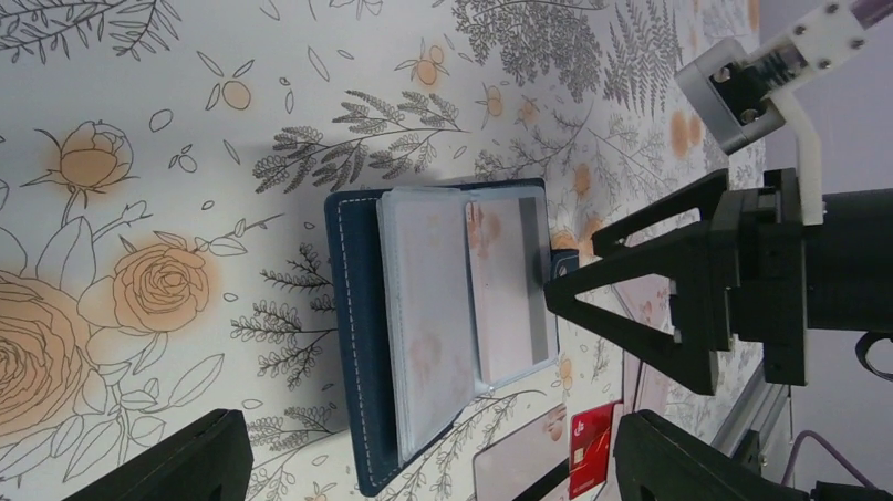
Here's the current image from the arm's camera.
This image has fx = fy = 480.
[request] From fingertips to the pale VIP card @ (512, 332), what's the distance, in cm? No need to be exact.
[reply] 15
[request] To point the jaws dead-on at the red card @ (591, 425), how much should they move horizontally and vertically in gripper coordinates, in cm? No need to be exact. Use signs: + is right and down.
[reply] 11, 16
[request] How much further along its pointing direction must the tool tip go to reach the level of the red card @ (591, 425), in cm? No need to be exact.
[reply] 17
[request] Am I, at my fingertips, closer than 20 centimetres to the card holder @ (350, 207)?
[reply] Yes.
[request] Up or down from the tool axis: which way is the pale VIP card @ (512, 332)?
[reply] down
